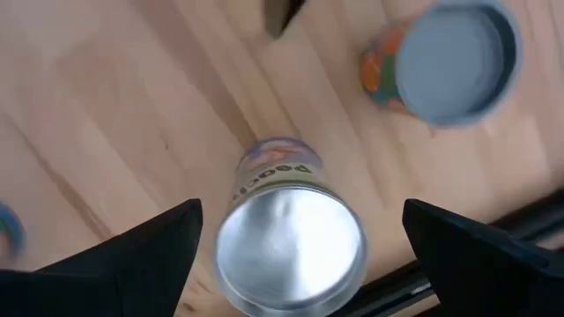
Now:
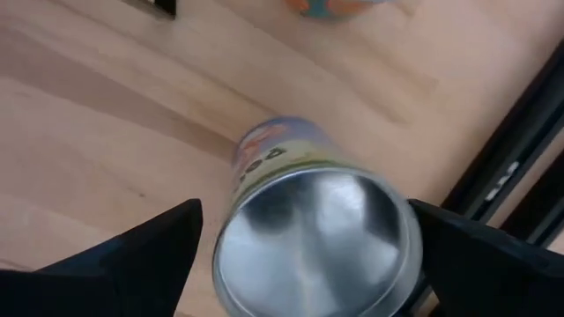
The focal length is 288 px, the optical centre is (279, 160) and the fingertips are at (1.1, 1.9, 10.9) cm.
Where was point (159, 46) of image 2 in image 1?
[255, 51]
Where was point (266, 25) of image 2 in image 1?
[336, 81]
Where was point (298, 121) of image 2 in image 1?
[313, 152]
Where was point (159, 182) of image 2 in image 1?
[186, 143]
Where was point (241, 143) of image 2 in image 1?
[265, 143]
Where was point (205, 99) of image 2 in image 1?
[258, 100]
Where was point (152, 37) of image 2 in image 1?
[254, 43]
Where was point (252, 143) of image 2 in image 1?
[279, 149]
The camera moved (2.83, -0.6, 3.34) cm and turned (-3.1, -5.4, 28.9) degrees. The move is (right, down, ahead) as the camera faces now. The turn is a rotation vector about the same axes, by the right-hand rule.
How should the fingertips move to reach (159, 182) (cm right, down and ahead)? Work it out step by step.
Same point in image 1: (186, 143)
Lens distortion: small
With the camera's turn undone = (186, 143) rotated by (3.1, 5.4, -28.9) degrees = (214, 168)
Parallax in x = 214 - 159 = 55 px
Pixels from centre = 214 - 279 = -65 px
Depth = (focal length * move right - pixels from centre * move ahead) / parallax = (288 * 2.83 - (-65) * 3.34) / 55 = (815.04 - (-217.1)) / 55 = 1032.14 / 55 = 18.8 cm
Right of the camera = (x - centre x) * depth / focal length = (159 - 279) * 18.8 / 288 = -7.8 cm
Down from the camera = (y - centre y) * depth / focal length = (182 - 160) * 18.8 / 288 = 1.4 cm
Offset = (right, down, depth) - fingertips = (-7.8, 1.4, 18.8) - (1.1, 1.9, 10.9) = (-8.9, -0.5, 7.9) cm
Between the fingers? no
